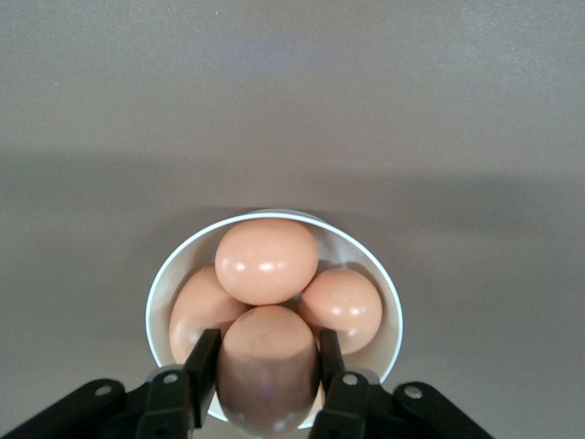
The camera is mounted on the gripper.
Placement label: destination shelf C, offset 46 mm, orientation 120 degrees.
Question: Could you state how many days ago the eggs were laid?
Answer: The photograph does not show when the eggs were laid, so I cannot tell.

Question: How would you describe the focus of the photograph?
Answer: Slightly soft

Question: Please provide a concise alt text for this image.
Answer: A black gripper reaches toward brown eggs in a white bowl on a plain grey surface.

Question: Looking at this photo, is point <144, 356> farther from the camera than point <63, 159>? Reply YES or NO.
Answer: YES.

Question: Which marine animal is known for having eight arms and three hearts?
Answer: The octopus

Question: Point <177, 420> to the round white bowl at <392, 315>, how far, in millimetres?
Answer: Around 113 mm, point to point.

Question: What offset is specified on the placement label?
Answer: 46 mm

